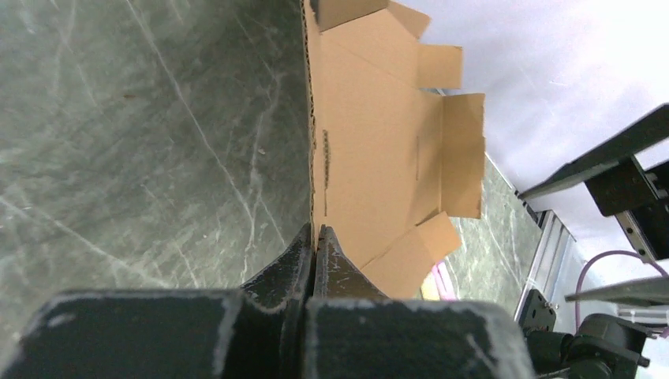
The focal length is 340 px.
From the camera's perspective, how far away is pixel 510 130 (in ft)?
2.040

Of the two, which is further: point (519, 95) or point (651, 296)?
point (519, 95)

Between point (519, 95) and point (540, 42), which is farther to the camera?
point (519, 95)

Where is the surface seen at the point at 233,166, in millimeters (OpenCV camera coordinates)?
(-109, -27, 369)

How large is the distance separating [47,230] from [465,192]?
456 millimetres

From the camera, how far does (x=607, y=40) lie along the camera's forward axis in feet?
1.513

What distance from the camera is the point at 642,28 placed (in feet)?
1.428

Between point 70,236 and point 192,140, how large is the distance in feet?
0.449

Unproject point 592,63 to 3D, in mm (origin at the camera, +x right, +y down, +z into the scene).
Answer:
(375, -185, 487)

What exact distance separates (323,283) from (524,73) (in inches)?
23.62

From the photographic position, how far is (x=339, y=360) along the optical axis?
0.099 ft

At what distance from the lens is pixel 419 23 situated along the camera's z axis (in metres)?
0.389

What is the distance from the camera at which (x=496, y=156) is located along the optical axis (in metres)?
0.636

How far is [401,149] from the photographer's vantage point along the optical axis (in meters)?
0.387

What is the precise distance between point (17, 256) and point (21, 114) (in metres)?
0.119

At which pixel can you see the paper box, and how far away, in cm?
(371, 158), 34.2 cm

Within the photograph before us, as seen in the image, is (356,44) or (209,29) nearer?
(356,44)

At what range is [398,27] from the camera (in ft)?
1.213
